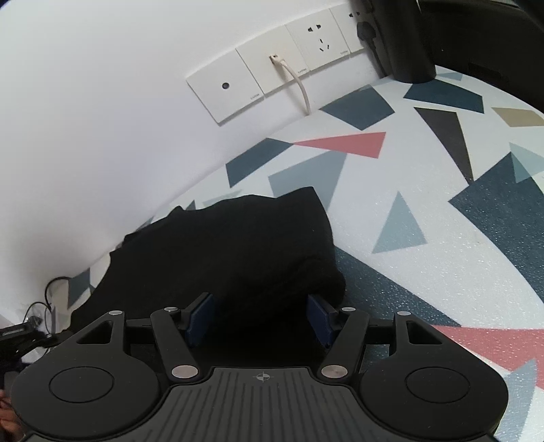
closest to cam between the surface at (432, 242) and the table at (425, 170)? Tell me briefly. Closer: the surface at (432, 242)
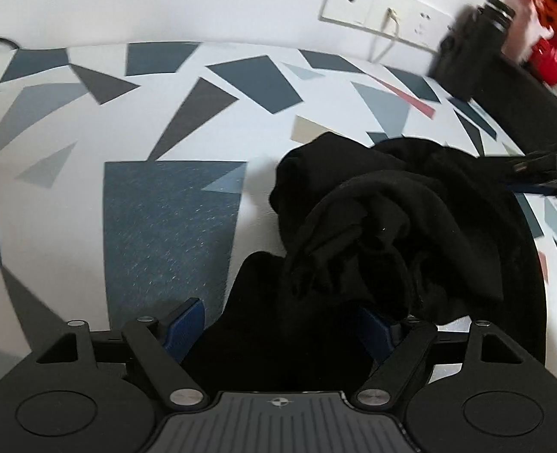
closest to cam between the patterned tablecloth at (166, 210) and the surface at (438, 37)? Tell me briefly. Closer: the patterned tablecloth at (166, 210)
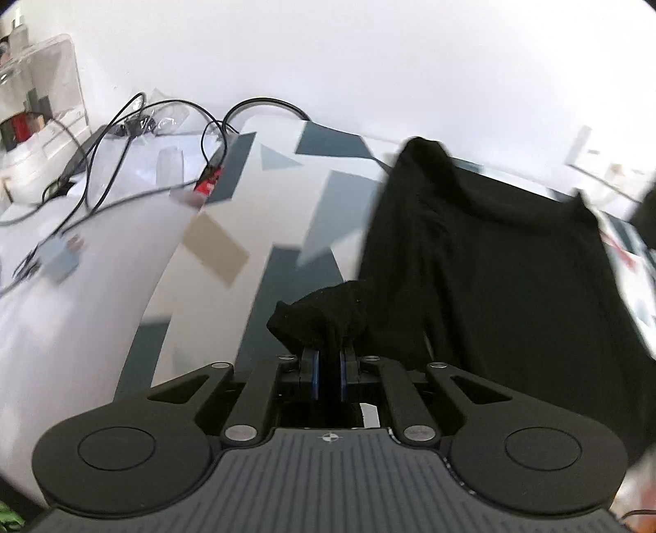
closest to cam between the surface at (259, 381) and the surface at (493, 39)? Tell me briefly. Closer: the surface at (259, 381)
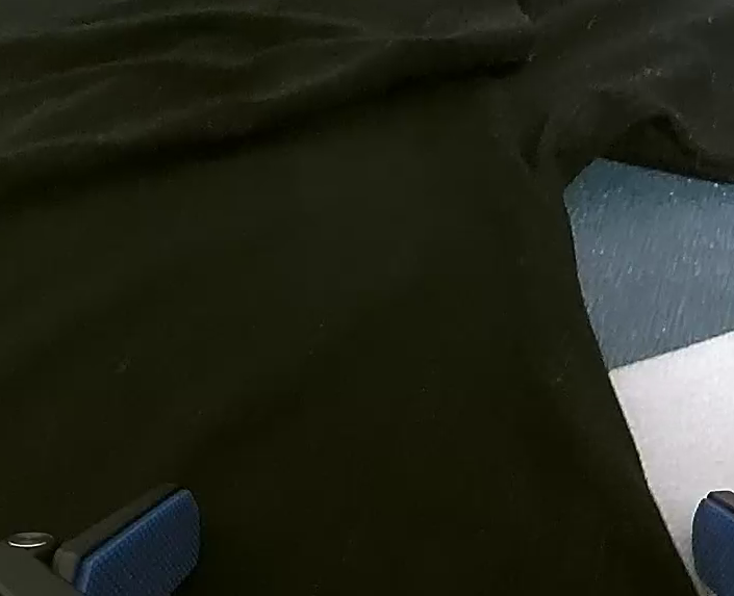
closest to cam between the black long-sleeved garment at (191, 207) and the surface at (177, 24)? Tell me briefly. Closer: the black long-sleeved garment at (191, 207)
